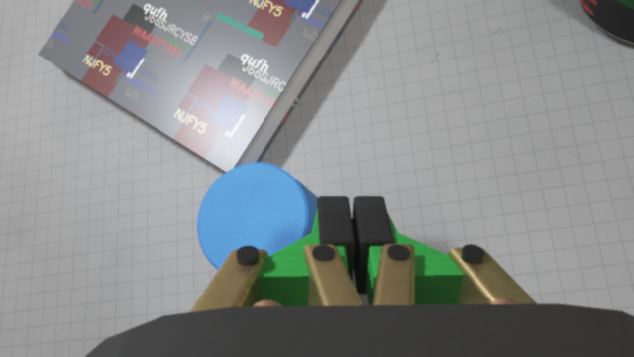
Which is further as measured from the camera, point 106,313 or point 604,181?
point 106,313

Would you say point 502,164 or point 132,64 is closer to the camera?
point 502,164

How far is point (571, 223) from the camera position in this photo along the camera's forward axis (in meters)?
0.22

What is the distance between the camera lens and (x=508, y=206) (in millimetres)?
225

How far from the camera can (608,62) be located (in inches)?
9.01

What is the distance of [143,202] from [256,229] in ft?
0.36

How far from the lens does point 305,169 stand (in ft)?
0.83

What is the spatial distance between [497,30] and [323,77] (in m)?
0.08

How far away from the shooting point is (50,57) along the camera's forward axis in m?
0.29

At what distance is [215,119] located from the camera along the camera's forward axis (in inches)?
9.86

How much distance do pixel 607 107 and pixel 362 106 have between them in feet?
0.33

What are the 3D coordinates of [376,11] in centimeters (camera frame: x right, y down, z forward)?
(2.8, -7.9, 26.4)

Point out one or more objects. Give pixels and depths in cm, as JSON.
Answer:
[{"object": "cylinder", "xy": [254, 211], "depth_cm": 18.5}]

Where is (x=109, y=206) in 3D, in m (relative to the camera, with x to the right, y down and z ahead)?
(-0.102, 0.014, 0.275)

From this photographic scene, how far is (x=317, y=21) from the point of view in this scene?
24.9 centimetres

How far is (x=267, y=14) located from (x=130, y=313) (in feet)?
0.50

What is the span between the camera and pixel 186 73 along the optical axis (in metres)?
0.26

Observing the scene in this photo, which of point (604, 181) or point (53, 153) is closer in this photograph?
point (604, 181)
